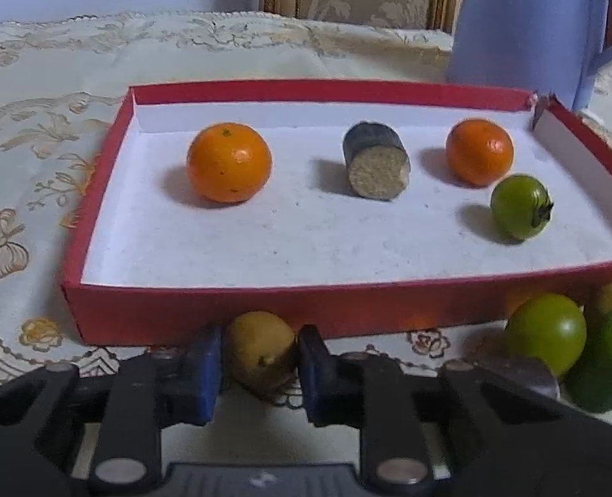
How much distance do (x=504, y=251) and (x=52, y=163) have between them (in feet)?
0.893

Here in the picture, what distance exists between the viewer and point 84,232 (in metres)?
0.183

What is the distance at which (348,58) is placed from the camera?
0.471 meters

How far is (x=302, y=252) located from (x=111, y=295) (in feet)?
0.319

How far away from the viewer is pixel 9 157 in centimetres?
27.1

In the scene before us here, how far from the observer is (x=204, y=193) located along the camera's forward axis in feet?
0.784

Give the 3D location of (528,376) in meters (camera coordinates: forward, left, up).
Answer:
(0.137, -0.071, -0.041)

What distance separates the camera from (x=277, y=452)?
5.88 inches

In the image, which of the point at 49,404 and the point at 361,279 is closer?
the point at 49,404

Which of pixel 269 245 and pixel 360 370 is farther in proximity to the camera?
pixel 269 245

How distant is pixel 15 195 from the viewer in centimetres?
23.9

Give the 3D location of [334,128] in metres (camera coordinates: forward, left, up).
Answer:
(0.327, -0.021, 0.084)

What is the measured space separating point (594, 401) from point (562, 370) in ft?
0.080

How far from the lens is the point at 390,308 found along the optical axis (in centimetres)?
17.9

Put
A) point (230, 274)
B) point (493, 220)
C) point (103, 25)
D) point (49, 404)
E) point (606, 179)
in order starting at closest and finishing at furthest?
point (49, 404) → point (230, 274) → point (493, 220) → point (606, 179) → point (103, 25)

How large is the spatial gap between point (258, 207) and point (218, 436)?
0.130 metres

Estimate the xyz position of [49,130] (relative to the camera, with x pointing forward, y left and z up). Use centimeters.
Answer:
(30.2, 18.3, 8.3)

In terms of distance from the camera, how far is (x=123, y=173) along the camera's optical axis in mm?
258

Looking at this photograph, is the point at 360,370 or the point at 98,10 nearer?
the point at 360,370

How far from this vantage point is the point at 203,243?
22.5 centimetres

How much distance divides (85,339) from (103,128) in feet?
0.633

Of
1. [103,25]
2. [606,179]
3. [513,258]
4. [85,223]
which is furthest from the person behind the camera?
[103,25]

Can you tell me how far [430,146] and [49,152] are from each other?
0.258 meters
